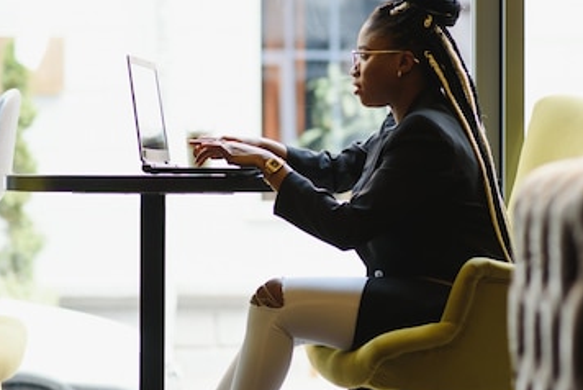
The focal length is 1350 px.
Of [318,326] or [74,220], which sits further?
[74,220]

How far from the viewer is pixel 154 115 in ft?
10.9

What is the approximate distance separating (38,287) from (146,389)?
2.53 ft

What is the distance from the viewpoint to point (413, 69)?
3009 millimetres

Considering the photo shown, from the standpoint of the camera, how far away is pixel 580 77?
356cm

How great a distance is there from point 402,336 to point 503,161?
907 millimetres

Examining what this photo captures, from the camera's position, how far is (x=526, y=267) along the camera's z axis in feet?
5.66

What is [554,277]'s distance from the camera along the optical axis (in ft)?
5.14

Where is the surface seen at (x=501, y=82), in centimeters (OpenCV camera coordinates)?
(55, -29, 354)

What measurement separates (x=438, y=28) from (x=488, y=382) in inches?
31.6

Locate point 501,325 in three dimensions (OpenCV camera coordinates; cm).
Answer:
(43, 26, 274)

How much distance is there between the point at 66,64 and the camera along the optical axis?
3.75 m

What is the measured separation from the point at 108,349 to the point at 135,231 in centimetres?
34

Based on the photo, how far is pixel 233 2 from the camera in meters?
3.90

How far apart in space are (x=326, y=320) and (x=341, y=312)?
4 cm

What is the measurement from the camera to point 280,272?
3.85m

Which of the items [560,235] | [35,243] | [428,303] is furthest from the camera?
[35,243]

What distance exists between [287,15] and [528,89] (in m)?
0.78

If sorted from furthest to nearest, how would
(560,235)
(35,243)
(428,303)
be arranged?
(35,243)
(428,303)
(560,235)

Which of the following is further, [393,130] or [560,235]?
[393,130]

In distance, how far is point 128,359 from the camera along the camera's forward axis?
12.4 ft

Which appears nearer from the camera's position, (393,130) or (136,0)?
(393,130)

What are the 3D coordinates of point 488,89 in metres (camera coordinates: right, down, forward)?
(0.52, -0.28, 3.54)
